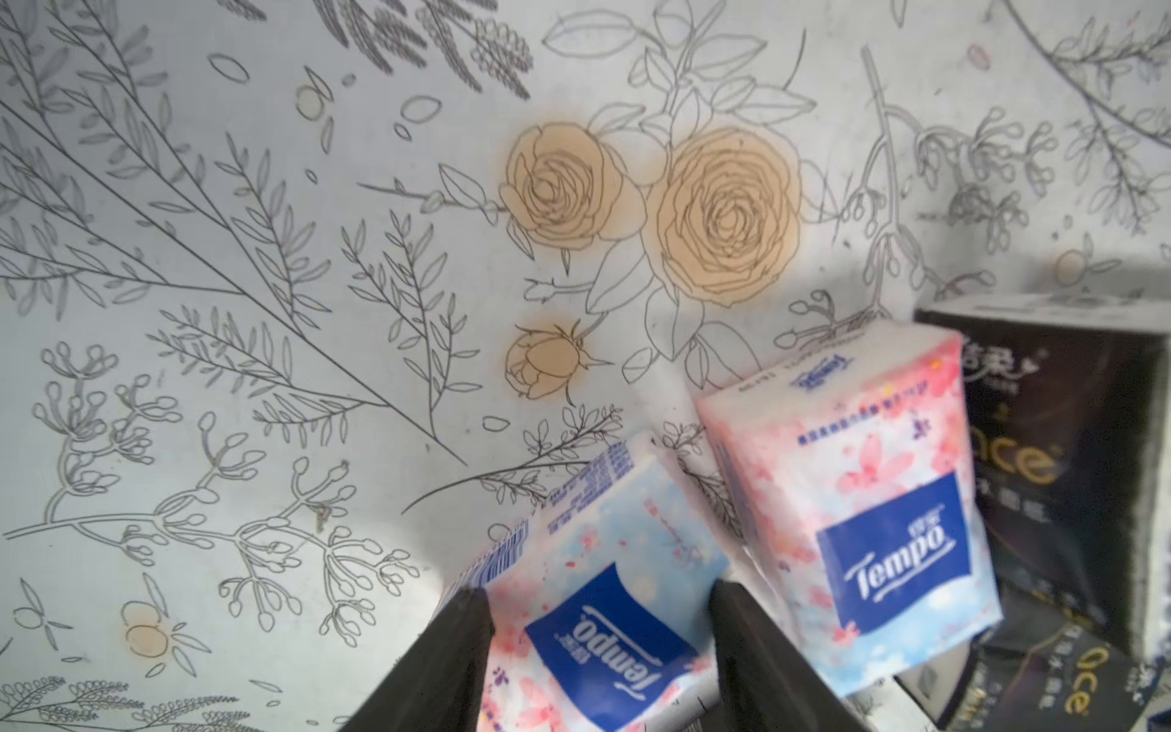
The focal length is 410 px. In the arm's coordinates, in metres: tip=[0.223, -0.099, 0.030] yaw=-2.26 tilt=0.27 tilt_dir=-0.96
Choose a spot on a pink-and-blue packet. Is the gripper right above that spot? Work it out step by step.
Pink-and-blue packet: at (608, 571)
Going straight down, the gripper lands at: (593, 601)
Offset right in the picture ≈ 0.003 m
Offset up in the picture ≈ 0.013 m
Picture right, in the arm's axes = (cos(yaw), sin(yaw)) = (cos(-2.26), sin(-2.26)) = (-0.636, -0.772)
Picture up, in the arm's axes = (-sin(yaw), cos(yaw)) = (0.772, -0.636)
Move = offset right × picture right + offset up × picture up = 0.003 × (-0.636, -0.772) + 0.013 × (0.772, -0.636) = (0.008, -0.011) m
Goal = tip + move = (0.223, -0.099) + (0.008, -0.011) = (0.231, -0.110) m
Distance to move = √(0.008² + (-0.011)²) = 0.014 m
Lined up (within 0.02 m)? 0.014 < 0.02, so yes
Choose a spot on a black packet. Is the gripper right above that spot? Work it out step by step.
Black packet: at (1065, 444)
Going straight down, the gripper lands at: (593, 601)
Offset right in the picture ≈ 0.089 m
Offset up in the picture ≈ 0.040 m
Picture right, in the arm's axes = (cos(yaw), sin(yaw)) = (cos(-2.26), sin(-2.26)) = (-0.636, -0.772)
Picture up, in the arm's axes = (-sin(yaw), cos(yaw)) = (0.772, -0.636)
Move = offset right × picture right + offset up × picture up = 0.089 × (-0.636, -0.772) + 0.040 × (0.772, -0.636) = (-0.026, -0.094) m
Goal = tip + move = (0.223, -0.099) + (-0.026, -0.094) = (0.197, -0.193) m
Distance to move = √((-0.026)² + (-0.094)²) = 0.098 m
Lined up (within 0.02 m)? 0.098 ≥ 0.02, so no
